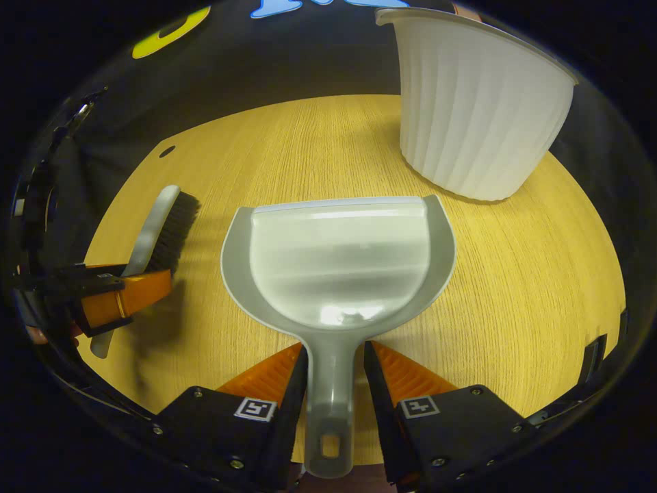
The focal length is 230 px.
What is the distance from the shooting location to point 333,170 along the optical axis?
11.02 inches

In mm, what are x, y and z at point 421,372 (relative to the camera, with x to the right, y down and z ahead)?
(48, 75, 90)

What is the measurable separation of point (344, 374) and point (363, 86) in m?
0.62

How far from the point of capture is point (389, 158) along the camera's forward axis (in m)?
0.28

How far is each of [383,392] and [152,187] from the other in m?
0.52

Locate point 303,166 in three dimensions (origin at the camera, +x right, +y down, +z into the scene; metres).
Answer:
(-0.036, -0.128, 0.290)

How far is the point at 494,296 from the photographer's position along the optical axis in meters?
0.17

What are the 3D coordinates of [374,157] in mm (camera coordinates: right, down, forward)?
(66, -145, 288)

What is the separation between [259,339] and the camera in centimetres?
17.8

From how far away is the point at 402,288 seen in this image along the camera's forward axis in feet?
0.59

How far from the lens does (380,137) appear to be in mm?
315

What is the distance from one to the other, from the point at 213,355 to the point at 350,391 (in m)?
0.15

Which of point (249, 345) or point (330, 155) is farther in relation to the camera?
point (330, 155)

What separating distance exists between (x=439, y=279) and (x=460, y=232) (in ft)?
0.34

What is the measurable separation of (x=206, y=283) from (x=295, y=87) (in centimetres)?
53.6

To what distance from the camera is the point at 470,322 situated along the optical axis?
163mm

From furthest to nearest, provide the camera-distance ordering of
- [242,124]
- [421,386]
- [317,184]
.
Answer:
[242,124], [317,184], [421,386]

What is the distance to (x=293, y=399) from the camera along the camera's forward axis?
76 mm

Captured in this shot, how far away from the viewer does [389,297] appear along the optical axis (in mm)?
177

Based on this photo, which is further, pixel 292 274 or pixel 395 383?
pixel 292 274

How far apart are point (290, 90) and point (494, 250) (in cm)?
57.6

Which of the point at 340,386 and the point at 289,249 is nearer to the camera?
the point at 340,386

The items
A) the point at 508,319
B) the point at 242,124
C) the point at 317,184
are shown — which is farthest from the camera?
the point at 242,124
